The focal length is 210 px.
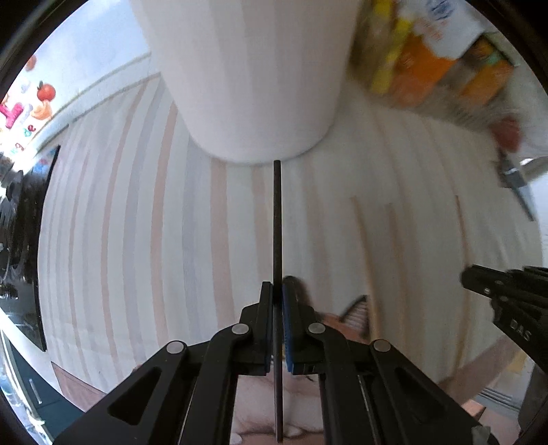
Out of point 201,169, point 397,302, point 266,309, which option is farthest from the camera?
point 201,169

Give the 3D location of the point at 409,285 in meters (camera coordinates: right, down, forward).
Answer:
(0.124, 0.051, 0.164)

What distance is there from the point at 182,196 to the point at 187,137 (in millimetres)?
73

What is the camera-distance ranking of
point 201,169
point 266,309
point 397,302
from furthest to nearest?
point 201,169 → point 397,302 → point 266,309

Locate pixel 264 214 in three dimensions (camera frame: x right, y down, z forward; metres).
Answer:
(-0.012, -0.016, 0.180)

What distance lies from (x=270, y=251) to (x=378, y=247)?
0.098 meters

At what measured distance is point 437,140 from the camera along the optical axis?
19.9 cm

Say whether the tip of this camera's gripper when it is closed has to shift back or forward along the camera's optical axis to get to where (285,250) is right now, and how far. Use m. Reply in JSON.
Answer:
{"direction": "forward", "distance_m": 0.043}

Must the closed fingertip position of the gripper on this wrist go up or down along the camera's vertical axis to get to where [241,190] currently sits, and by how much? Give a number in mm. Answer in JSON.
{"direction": "up", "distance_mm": 73}

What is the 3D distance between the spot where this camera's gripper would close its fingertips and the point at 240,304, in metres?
0.052

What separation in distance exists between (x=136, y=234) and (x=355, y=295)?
0.711 feet

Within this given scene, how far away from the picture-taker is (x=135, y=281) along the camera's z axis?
16.6 cm

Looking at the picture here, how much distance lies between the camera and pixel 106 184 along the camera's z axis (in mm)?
190

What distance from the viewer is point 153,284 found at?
166 mm

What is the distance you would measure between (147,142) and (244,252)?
7.30 inches

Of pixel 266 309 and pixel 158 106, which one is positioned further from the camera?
pixel 158 106

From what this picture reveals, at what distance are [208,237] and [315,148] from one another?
13.4 cm

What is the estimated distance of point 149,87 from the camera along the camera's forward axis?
0.226 m

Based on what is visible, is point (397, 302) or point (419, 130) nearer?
point (397, 302)

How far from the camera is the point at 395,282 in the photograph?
0.165m

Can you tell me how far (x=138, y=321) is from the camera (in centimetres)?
15.8

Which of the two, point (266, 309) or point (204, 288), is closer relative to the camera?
point (266, 309)

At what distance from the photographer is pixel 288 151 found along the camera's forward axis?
178mm

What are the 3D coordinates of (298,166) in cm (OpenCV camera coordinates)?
(1.9, -6.2, 19.0)

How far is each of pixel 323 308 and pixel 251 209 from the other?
10.6 cm

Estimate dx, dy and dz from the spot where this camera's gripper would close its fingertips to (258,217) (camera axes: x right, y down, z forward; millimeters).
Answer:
(-18, -48, 49)

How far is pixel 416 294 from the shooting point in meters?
0.162
